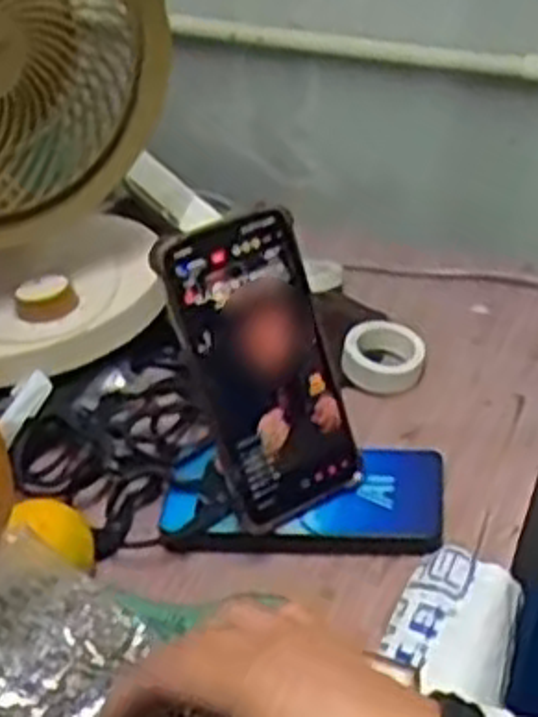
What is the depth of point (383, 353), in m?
0.732
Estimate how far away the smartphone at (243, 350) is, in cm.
59.6
